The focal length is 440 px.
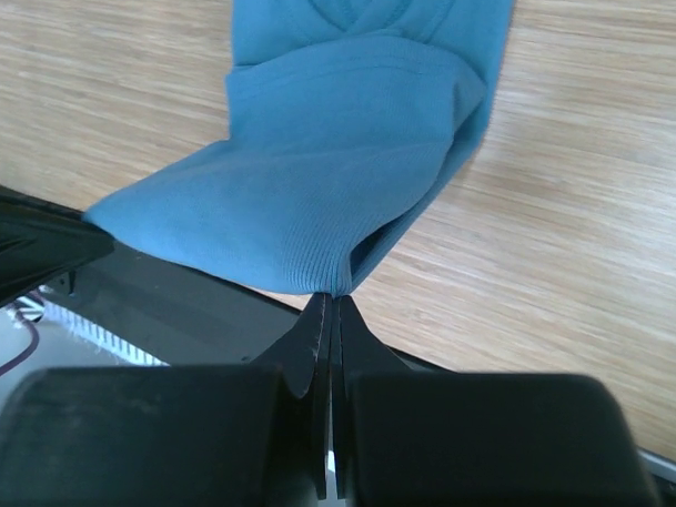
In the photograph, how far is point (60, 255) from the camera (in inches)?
8.10

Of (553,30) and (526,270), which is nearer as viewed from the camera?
(553,30)

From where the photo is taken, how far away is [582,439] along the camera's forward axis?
3.2cm

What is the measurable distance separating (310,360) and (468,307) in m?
0.199

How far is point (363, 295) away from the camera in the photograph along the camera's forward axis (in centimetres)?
29.6

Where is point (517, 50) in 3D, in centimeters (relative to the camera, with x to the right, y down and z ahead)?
(9.0, -10.2, 21.5)

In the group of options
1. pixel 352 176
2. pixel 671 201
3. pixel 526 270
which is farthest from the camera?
pixel 526 270

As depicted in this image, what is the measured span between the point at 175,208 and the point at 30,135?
323 millimetres

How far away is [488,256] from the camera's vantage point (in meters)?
0.251

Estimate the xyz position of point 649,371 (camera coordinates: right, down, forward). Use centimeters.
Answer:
(16.7, 6.3, 23.1)

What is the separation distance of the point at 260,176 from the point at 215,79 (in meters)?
0.154

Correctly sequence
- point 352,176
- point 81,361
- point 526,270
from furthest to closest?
1. point 81,361
2. point 526,270
3. point 352,176

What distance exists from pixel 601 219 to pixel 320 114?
15.5 centimetres

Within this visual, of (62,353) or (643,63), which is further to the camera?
(62,353)

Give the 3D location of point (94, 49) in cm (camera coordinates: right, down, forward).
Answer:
(-19.1, -16.1, 33.8)

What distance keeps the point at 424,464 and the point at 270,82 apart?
0.821 feet

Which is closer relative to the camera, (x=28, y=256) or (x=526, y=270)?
(x=28, y=256)

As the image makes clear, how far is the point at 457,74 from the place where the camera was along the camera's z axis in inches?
8.22

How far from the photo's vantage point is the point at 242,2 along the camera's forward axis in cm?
25.7

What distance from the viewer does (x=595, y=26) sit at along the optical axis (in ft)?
0.650

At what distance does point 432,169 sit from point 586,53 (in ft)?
0.313

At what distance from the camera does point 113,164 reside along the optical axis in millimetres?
366

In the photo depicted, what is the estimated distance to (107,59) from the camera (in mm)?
335
